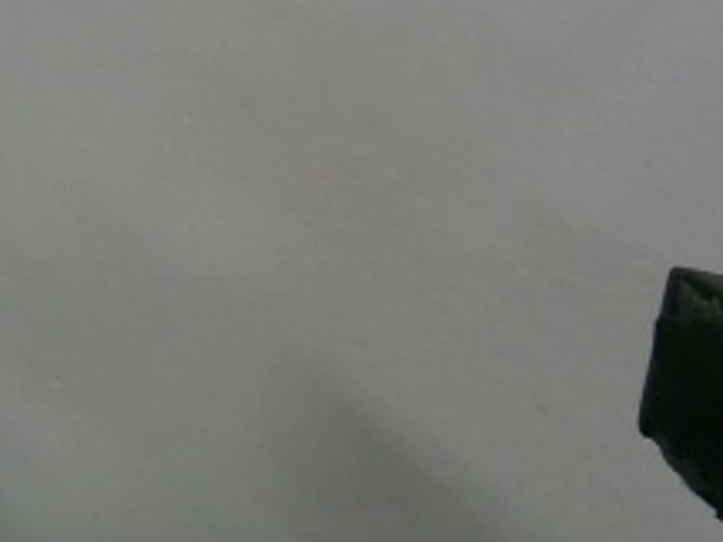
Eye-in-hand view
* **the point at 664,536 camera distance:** 15 centimeters.
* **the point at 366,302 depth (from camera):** 16 centimeters.
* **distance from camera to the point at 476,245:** 17 centimeters.
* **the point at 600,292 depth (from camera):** 17 centimeters.
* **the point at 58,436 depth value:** 14 centimeters.
